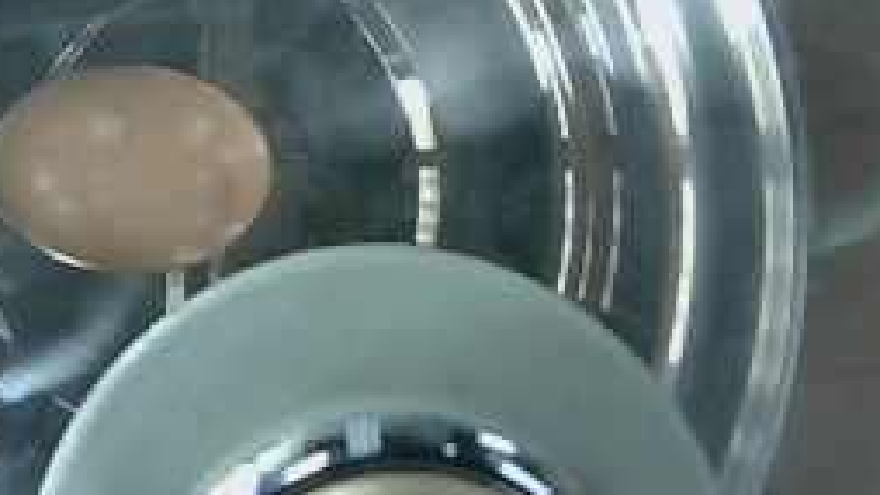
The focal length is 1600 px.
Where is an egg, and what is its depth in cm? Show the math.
Position in the image: (119, 164)
Edge pixels: (129, 67), (129, 271)
Apparent span = 271 − 67 = 204 px
True span ≈ 3.3 cm
Distance from the camera = focal length × true span ÷ apparent span = 1600 × 3.3 ÷ 204 = 25.9 cm
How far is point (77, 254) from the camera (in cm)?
25.7
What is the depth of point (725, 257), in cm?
26.2
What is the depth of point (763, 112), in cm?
25.5
